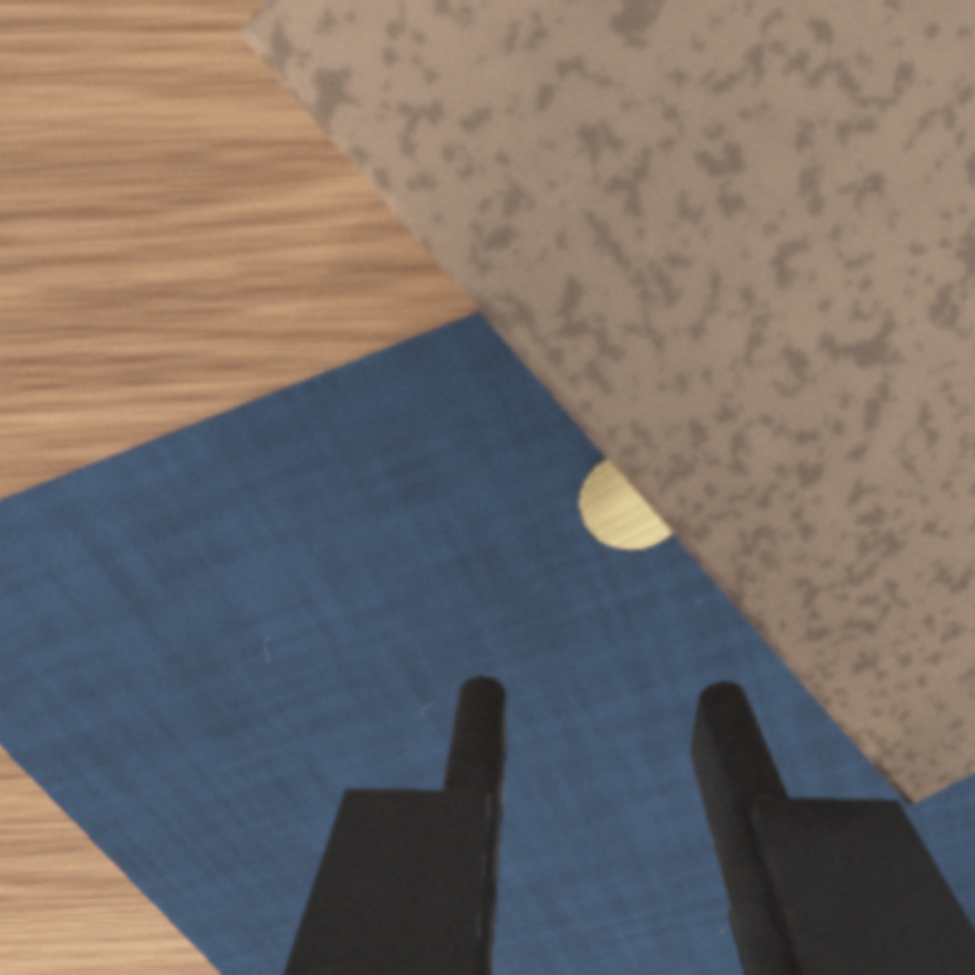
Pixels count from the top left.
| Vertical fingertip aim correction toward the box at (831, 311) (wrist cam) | up |
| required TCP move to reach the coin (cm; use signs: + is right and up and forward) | (0.6, 2.0, 3.7) |
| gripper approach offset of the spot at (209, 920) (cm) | 3.6 |
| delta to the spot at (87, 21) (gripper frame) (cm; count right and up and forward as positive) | (-7.9, 10.3, 3.7) |
